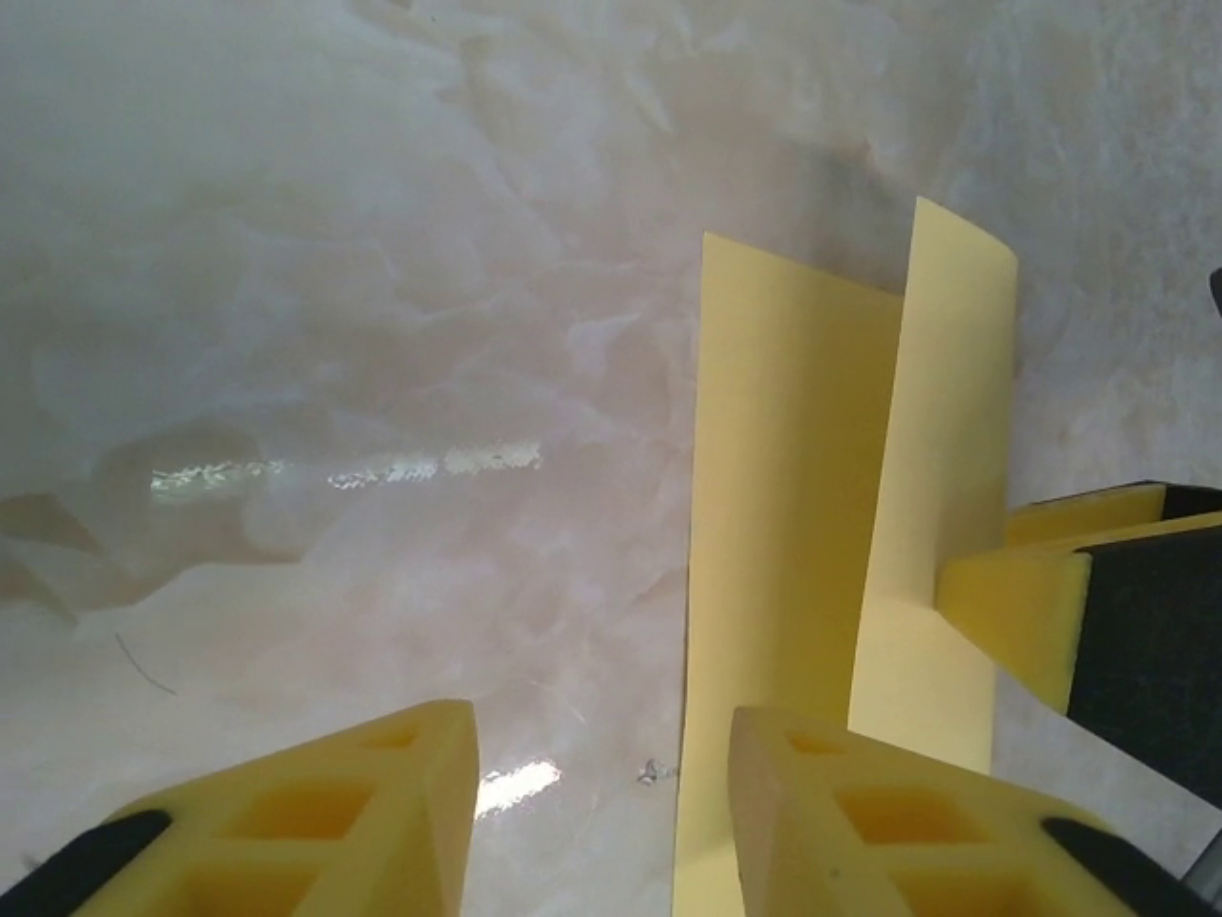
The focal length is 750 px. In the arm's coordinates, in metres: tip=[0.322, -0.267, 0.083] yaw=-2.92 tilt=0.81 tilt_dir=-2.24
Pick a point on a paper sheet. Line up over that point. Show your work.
Paper sheet: pixel (808, 348)
Where the gripper would land: (383, 644)
Error right in the image ≈ 0.127 m
Error up in the image ≈ 0.071 m
Image right, in the arm's axes = (cos(yaw), sin(yaw)) = (cos(-2.92), sin(-2.92)) = (-0.976, -0.220)
Image up, in the arm's axes = (-sin(yaw), cos(yaw)) = (0.220, -0.976)
Move = error right × image right + error up × image up = 0.127 × (-0.976, -0.220) + 0.071 × (0.220, -0.976) = (-0.108, -0.097) m
Goal = tip + move = (0.322, -0.267) + (-0.108, -0.097) = (0.214, -0.364) m
Distance to move = √((-0.108)² + (-0.097)²) = 0.145 m
Lined up to begin with (within 0.02 m)? 0.145 ≥ 0.02, so no
